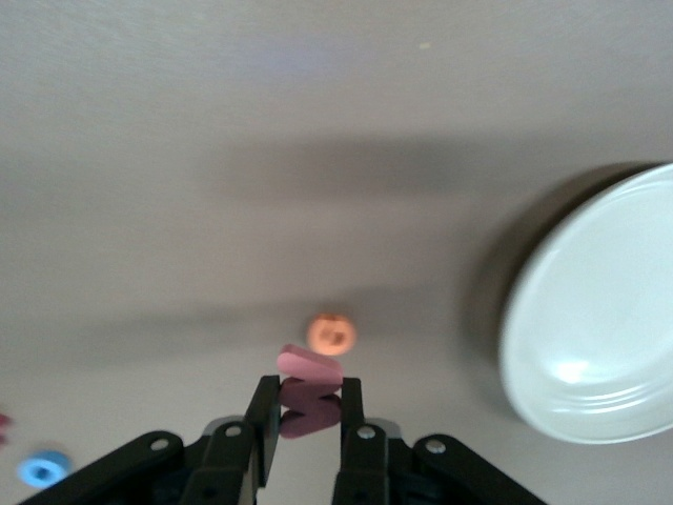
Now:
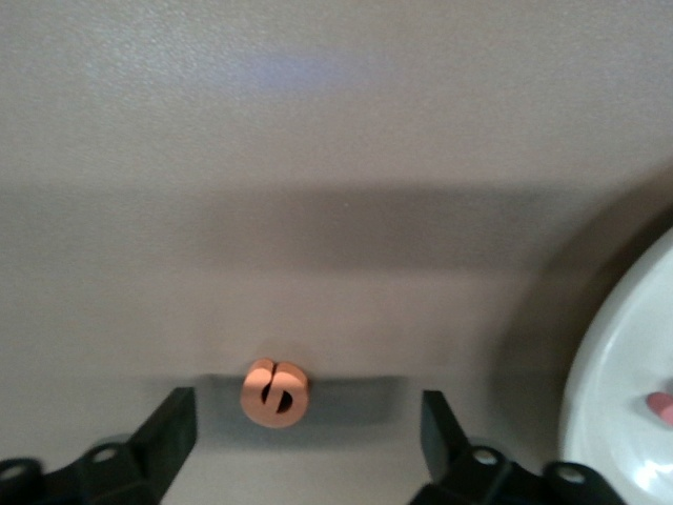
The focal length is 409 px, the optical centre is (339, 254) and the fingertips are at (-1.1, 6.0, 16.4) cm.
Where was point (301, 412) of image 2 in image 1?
[351, 342]
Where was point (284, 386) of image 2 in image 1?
[335, 329]
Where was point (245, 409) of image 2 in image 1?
[313, 345]
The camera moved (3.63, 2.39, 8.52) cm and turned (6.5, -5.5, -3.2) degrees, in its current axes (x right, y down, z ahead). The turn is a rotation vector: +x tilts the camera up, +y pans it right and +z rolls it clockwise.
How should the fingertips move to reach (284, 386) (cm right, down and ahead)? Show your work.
Same point in image 1: (335, 329)
Lens distortion: small
With the camera's turn undone = (335, 329) rotated by (-6.5, 5.5, 3.2) degrees = (369, 379)
Shift in x = 369 - 284 = 85 px
Pixels from centre = 369 - 339 = 30 px
Depth = (focal length * move right - pixels from centre * move ahead) / shift = (409 * 3.63 - 30 * 8.52) / 85 = (1484.67 - 255.6) / 85 = 1229.07 / 85 = 14.5 cm
Right of the camera = (x - centre x) * depth / focal length = (284 - 339) * 14.5 / 409 = -1.9 cm
Down from the camera = (y - centre y) * depth / focal length = (386 - 254) * 14.5 / 409 = 4.7 cm
From the fingertips = (right, down, depth) - fingertips = (-1.9, 4.7, 14.5) - (-1.1, 6.0, 16.4) = (-0.8, -1.3, -1.9) cm
Would closing now pinch that exact spot? maybe
